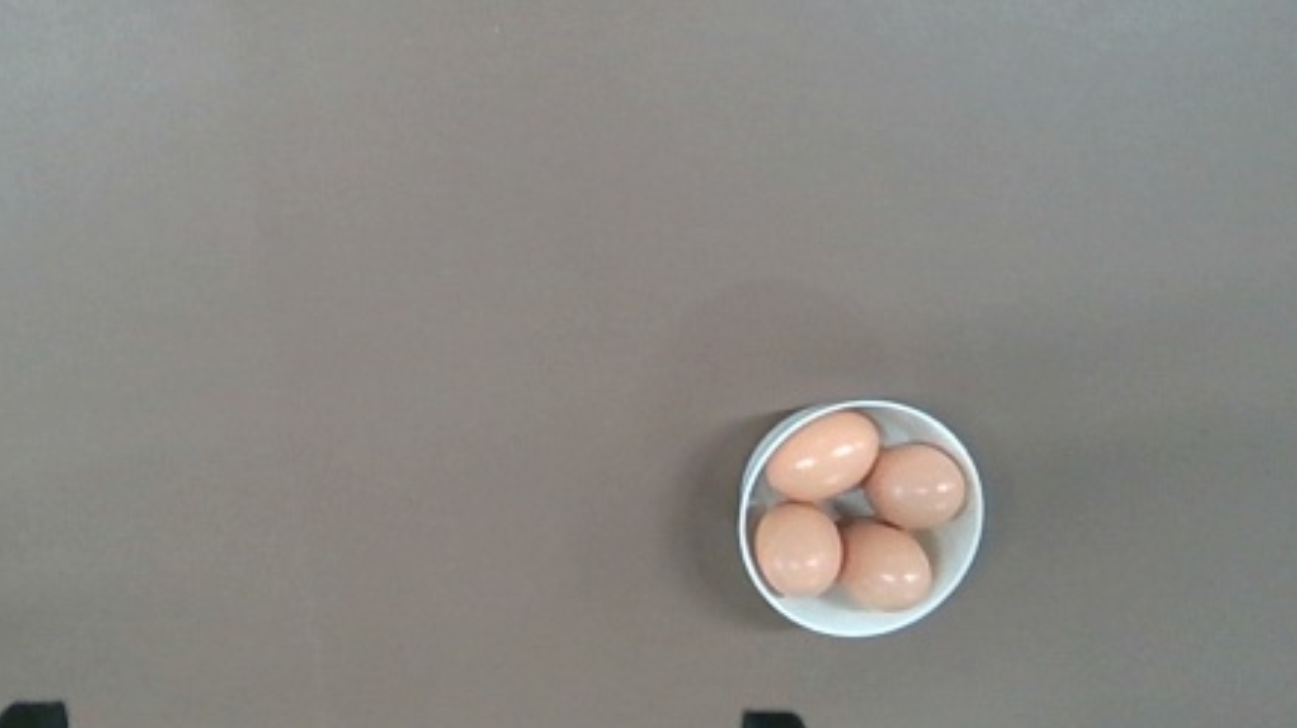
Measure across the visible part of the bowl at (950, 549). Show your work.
Actual span ≈ 11.7 cm
Edges: (738, 518), (983, 518)
Apparent span = 983 − 738 = 245 px
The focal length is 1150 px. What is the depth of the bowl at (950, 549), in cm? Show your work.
Depth = focal length × actual span ÷ apparent span = 1150 × 11.7 ÷ 245 = 54.9 cm
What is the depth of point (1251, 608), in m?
0.601
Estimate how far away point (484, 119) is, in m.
0.556
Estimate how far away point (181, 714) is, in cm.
60.0
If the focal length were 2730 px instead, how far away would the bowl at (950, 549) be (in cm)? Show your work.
Depth = focal length × actual span ÷ apparent span = 2730 × 11.7 ÷ 245 = 130.4 cm
